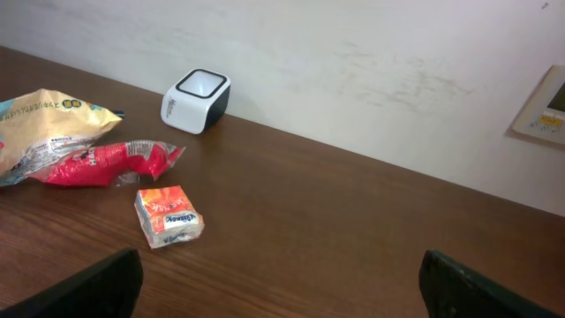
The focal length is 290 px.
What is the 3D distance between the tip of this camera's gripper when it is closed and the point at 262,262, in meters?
0.231

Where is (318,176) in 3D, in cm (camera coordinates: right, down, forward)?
(6.7, 3.2, 50.4)

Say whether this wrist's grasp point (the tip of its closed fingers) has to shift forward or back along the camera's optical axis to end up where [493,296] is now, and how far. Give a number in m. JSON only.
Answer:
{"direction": "back", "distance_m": 0.031}

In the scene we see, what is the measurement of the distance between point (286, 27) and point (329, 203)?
34.2 centimetres

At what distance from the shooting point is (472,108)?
536mm

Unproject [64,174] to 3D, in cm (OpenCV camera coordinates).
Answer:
(-23.9, 1.8, 31.4)

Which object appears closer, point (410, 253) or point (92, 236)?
point (92, 236)

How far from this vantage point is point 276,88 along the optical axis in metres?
0.601

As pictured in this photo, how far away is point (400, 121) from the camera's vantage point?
0.575 metres

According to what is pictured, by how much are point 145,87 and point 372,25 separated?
0.509 meters

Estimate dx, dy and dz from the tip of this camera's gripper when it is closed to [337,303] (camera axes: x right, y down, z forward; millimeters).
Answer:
(59, 112, 194)

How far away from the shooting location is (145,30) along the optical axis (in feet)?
1.990

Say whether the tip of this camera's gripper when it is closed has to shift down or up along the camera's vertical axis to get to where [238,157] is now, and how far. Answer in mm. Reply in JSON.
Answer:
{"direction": "up", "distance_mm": 35}

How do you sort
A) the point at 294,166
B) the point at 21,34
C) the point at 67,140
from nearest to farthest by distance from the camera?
the point at 67,140 < the point at 294,166 < the point at 21,34

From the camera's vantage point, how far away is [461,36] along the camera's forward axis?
1.607 ft

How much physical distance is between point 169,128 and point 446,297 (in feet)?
1.701

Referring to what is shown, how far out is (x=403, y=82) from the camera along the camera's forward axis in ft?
1.779

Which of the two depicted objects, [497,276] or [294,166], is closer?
[497,276]

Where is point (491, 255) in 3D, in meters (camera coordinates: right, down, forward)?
(0.313, 0.145, 0.420)

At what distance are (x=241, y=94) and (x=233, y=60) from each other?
0.239 feet

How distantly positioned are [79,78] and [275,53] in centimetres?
44.3

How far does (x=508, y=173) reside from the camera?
576 mm

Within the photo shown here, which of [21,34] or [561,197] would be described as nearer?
[561,197]

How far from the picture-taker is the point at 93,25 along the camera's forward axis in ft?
2.053

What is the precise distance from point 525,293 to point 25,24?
1.066 meters

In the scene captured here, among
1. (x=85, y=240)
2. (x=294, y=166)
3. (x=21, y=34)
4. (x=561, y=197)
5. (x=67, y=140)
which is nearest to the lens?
(x=85, y=240)

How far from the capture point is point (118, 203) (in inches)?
13.24
